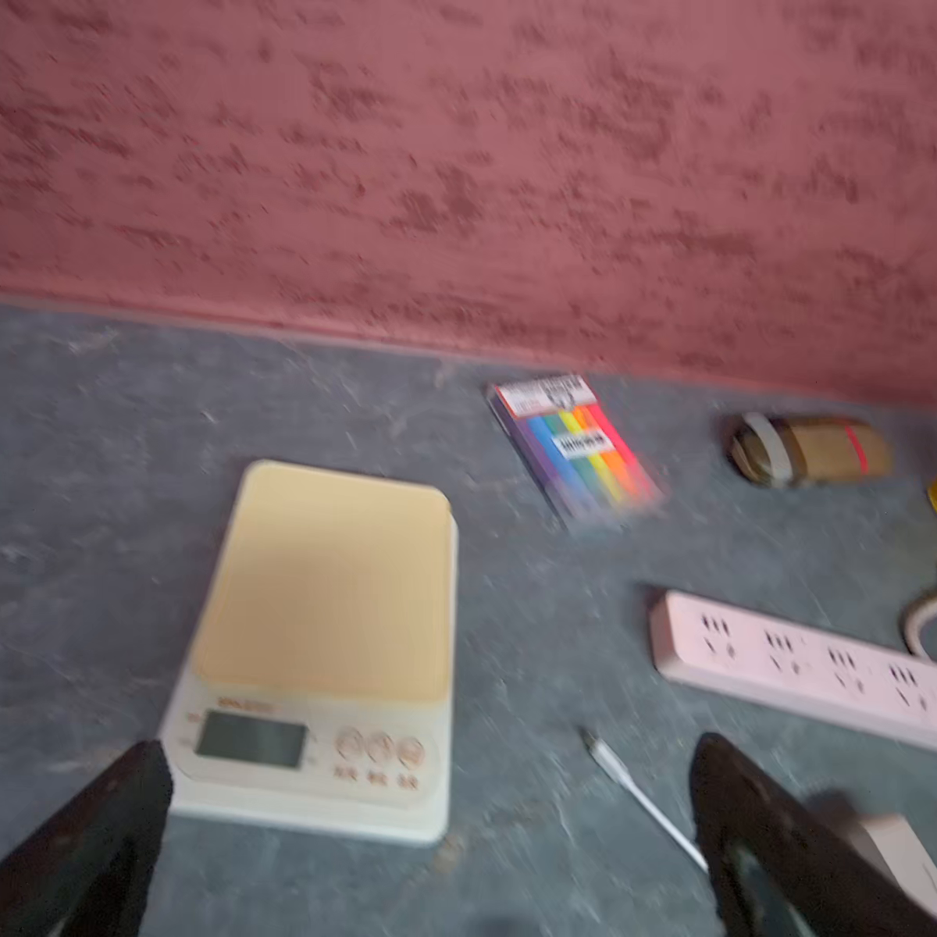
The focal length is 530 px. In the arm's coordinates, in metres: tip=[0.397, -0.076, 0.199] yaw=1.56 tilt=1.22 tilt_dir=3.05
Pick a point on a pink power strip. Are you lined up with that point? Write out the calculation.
Pink power strip: at (784, 665)
Where the gripper would land if lowered straight down: (338, 890)
Offset right in the picture ≈ 0.258 m
Offset up in the picture ≈ 0.104 m
Picture right, in the arm's axes = (cos(yaw), sin(yaw)) = (cos(1.56), sin(1.56)) = (0.011, 1.000)
Picture up, in the arm's axes = (-sin(yaw), cos(yaw)) = (-1.000, 0.011)
Move = offset right × picture right + offset up × picture up = 0.258 × (0.011, 1.000) + 0.104 × (-1.000, 0.011) = (-0.101, 0.259) m
Goal = tip + move = (0.397, -0.076) + (-0.101, 0.259) = (0.296, 0.183) m
Distance to move = √((-0.101)² + 0.259²) = 0.278 m
Lined up (within 0.02 m)? 0.278 ≥ 0.02, so no
